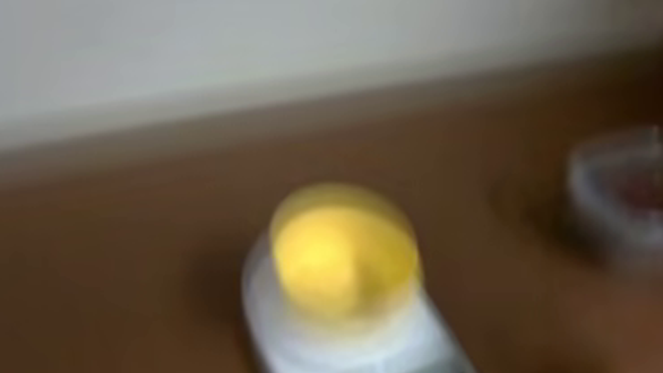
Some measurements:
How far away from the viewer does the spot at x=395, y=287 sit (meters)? Close to 0.487 meters.
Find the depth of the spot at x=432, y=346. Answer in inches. The spot at x=432, y=346 sits about 19.2 inches away.
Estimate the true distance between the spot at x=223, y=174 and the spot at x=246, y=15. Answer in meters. About 0.181 meters, straight-line.
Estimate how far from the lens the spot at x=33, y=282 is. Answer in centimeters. I'd say 50.6 centimeters.
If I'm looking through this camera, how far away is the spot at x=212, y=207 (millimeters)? I'd estimate 614 millimeters.
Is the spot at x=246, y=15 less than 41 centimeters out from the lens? No
